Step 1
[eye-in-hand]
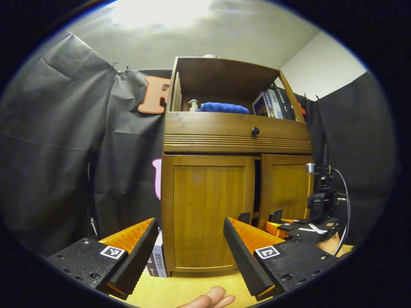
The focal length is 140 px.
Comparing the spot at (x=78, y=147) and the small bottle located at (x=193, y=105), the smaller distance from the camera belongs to the spot at (x=78, y=147).
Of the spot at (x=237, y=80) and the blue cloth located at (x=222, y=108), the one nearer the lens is the blue cloth located at (x=222, y=108).
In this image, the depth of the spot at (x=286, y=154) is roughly 409 millimetres.
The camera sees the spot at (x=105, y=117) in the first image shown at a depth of 552 millimetres.
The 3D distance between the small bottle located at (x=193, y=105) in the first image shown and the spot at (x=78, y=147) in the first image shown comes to 580 millimetres.
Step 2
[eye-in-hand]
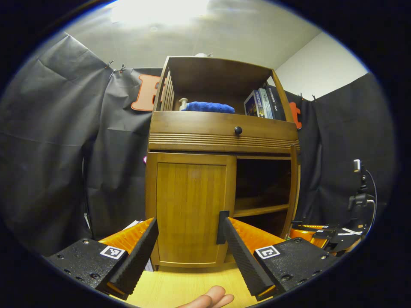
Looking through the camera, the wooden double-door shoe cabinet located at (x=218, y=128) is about 415 millimetres away.
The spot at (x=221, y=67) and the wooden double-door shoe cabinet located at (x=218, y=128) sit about 462 millimetres from each other.
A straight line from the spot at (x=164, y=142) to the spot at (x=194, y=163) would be 112 millimetres long.
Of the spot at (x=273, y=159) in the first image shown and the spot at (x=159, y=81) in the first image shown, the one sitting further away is the spot at (x=159, y=81) in the first image shown.
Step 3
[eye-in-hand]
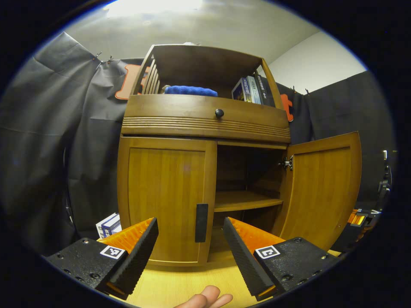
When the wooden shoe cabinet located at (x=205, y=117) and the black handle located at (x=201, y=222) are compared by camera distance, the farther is the wooden shoe cabinet.
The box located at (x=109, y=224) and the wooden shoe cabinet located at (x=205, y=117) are 490 millimetres apart.
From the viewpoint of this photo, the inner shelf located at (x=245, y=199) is 464 millimetres away.
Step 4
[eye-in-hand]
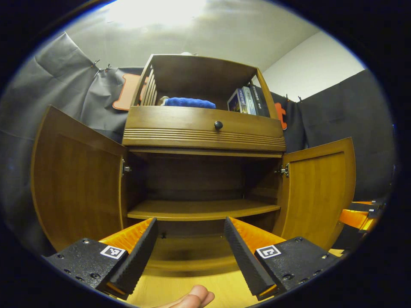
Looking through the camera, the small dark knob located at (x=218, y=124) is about 378 millimetres away.
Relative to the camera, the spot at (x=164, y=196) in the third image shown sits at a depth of 327 millimetres.
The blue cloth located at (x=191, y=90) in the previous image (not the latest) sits 395 millimetres from the camera.
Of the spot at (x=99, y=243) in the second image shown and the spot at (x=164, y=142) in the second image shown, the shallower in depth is the spot at (x=99, y=243) in the second image shown.
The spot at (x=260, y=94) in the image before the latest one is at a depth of 516 millimetres.
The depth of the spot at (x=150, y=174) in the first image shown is 702 millimetres.
